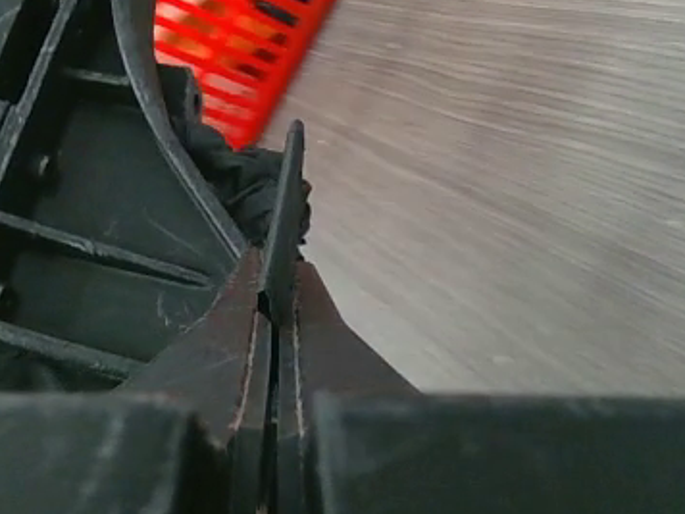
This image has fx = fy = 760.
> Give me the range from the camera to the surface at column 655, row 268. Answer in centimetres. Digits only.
27.2
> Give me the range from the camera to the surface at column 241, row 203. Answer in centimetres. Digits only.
16.6
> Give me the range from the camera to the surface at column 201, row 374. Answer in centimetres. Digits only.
8.8
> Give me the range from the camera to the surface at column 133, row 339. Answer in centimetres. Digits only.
15.1
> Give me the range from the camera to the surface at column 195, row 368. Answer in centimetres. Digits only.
9.0
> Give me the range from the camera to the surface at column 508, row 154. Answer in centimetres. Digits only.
34.0
